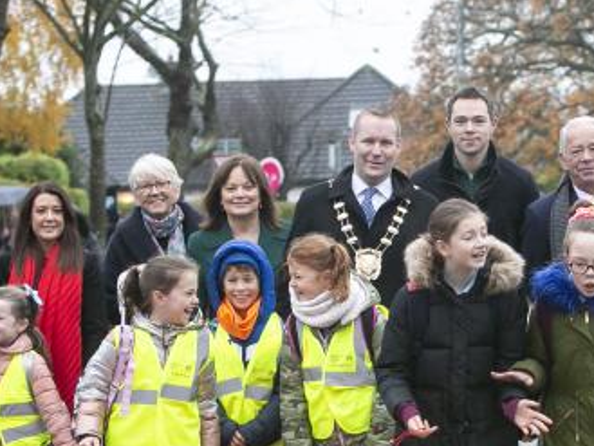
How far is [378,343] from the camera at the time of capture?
24.9 ft

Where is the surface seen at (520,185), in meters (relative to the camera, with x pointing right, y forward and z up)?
(1.10, 8.57, 0.19)

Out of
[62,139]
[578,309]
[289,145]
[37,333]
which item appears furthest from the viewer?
[289,145]

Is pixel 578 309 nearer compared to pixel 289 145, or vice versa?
pixel 578 309

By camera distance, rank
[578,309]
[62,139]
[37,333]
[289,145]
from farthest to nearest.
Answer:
1. [289,145]
2. [62,139]
3. [37,333]
4. [578,309]

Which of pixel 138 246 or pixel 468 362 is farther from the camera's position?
pixel 138 246

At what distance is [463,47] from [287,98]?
71.7ft

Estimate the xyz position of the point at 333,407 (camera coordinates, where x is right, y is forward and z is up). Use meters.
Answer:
(0.16, 7.56, -0.79)

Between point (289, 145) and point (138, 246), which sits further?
point (289, 145)

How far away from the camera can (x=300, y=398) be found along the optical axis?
7650 millimetres

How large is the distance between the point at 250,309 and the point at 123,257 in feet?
3.36

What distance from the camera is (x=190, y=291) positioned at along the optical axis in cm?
770

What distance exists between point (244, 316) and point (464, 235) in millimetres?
1472

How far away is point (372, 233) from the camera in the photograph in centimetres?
835

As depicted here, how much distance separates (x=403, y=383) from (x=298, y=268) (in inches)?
33.6

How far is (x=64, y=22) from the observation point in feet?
140

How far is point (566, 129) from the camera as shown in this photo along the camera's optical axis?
26.6ft

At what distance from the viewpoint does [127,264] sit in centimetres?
875

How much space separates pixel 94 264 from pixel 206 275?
2.16 ft

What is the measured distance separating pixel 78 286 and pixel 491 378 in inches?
101

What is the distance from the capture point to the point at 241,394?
782 cm

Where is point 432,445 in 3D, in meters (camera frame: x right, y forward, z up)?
(0.54, 6.98, -0.89)

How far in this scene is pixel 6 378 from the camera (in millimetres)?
8030
